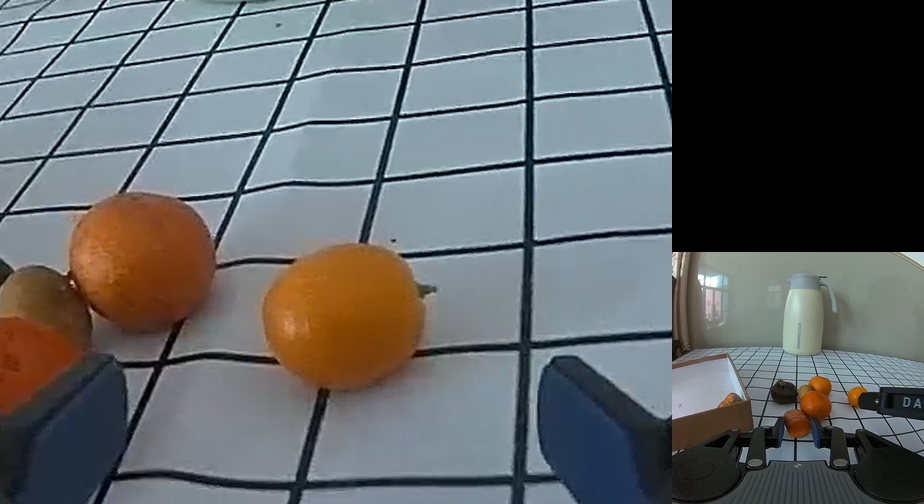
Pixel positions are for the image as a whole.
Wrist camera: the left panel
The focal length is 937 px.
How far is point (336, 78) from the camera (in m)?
0.366
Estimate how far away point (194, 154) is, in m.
0.339
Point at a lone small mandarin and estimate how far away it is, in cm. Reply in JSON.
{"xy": [345, 313], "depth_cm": 20.2}
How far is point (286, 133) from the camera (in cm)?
33.5
